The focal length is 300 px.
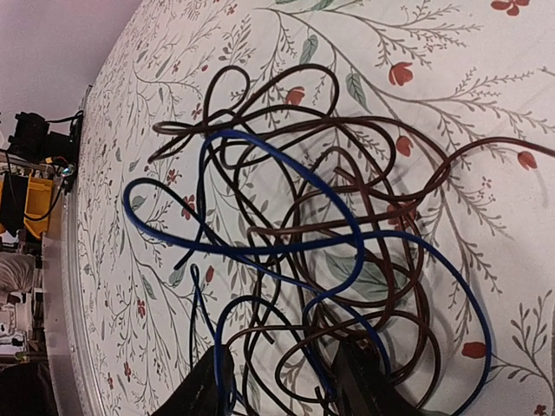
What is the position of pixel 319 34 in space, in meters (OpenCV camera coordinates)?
(0.021, -0.089, 0.134)

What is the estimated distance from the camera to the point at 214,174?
0.166 meters

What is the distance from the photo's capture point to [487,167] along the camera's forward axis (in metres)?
0.078

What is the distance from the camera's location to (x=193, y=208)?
0.175 m

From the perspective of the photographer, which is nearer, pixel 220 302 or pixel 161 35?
pixel 220 302

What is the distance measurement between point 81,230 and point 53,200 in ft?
1.511

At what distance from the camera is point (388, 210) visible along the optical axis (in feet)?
0.324

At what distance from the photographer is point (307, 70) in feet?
0.443

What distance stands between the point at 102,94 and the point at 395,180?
543 mm

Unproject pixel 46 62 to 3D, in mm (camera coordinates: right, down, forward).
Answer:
(-565, -349, 506)

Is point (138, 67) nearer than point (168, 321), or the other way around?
point (168, 321)

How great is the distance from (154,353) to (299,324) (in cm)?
13.2

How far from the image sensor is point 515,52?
0.238ft

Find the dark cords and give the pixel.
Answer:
(295, 230)

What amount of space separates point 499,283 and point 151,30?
450 millimetres

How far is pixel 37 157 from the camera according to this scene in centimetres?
43.1

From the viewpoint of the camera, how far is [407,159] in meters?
0.097
